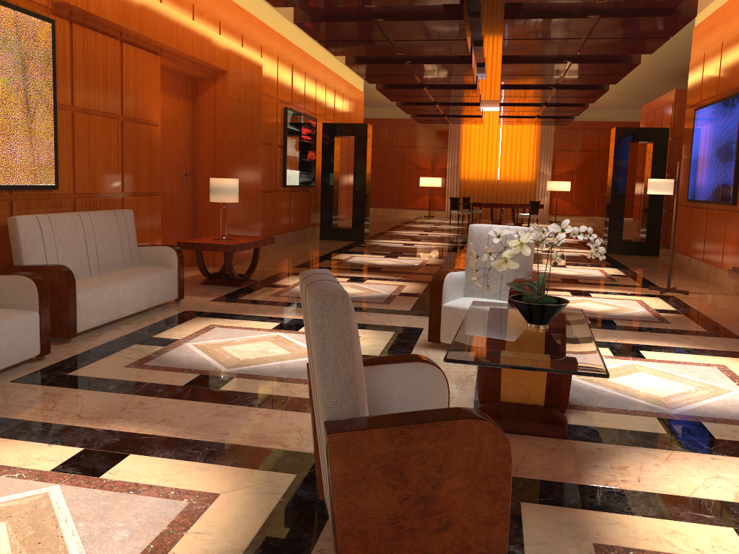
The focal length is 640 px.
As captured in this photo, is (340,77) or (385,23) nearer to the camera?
(385,23)

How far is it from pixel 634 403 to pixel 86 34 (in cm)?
562

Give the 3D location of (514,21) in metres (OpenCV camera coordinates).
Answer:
(1.77, -2.80, 7.78)

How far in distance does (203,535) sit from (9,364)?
2.42m

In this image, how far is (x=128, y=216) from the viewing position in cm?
630

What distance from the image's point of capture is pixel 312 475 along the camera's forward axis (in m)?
2.80

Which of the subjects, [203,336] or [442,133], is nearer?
[203,336]

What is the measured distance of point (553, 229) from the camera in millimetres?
3702

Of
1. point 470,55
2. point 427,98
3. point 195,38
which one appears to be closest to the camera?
point 195,38

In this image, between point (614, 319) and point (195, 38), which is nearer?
point (614, 319)

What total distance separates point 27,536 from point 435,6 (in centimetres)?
689

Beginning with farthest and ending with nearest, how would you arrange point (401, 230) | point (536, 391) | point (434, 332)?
1. point (401, 230)
2. point (434, 332)
3. point (536, 391)

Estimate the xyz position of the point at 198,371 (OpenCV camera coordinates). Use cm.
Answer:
(-113, 80, 423)

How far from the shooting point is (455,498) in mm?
1913

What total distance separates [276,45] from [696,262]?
305 inches

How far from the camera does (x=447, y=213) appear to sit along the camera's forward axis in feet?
80.8

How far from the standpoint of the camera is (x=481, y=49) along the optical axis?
13.6m

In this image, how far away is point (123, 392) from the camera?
149 inches

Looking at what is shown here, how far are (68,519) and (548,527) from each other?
5.91ft

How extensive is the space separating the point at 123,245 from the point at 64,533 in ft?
13.8

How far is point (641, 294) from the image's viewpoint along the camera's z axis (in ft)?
26.0

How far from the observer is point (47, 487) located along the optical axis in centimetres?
262

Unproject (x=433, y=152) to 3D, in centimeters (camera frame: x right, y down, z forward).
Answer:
(246, -381, 2465)
